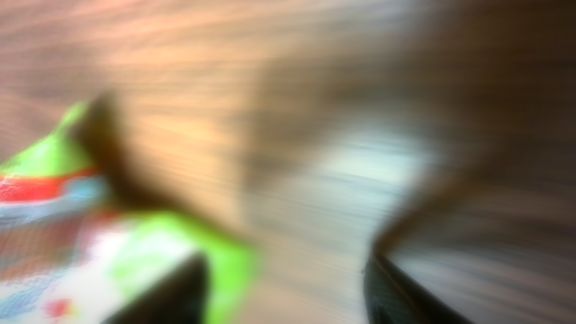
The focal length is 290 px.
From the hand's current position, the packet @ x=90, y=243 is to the left.
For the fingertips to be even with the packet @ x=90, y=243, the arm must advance 1.8 cm.
